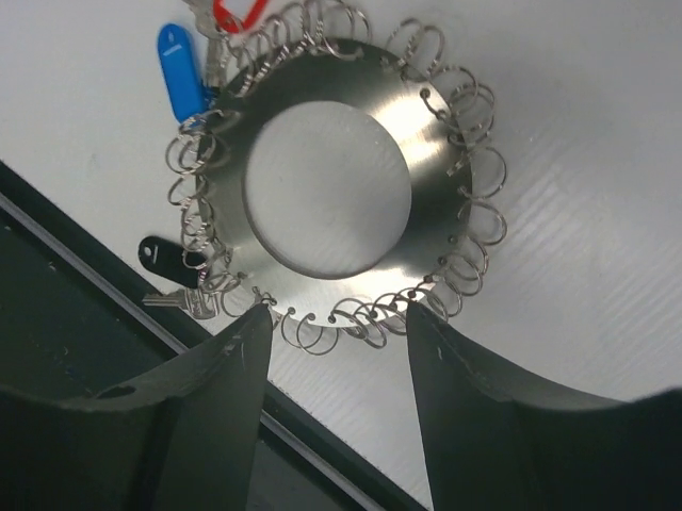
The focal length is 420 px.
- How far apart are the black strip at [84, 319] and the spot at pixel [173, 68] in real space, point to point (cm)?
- approx. 17.0 cm
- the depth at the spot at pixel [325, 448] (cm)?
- approx. 24.9 cm
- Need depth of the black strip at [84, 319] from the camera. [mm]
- approx. 267 mm
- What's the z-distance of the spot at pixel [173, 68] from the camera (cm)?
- approx. 20.0 cm
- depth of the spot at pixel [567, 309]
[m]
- approx. 0.187 m
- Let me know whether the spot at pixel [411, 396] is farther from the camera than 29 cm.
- no
